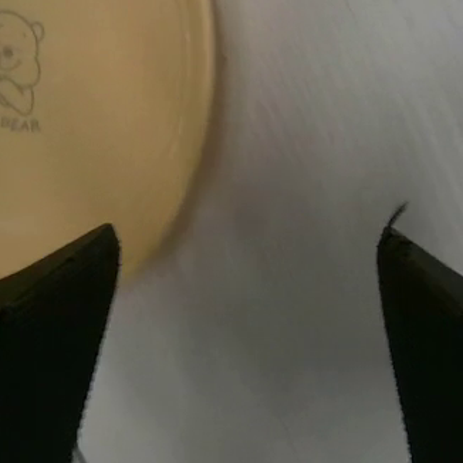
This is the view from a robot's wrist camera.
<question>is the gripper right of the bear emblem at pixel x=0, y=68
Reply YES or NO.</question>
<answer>YES</answer>
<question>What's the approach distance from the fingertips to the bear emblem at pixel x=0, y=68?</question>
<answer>~3.2 inches</answer>
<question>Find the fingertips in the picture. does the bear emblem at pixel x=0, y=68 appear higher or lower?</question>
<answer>higher</answer>
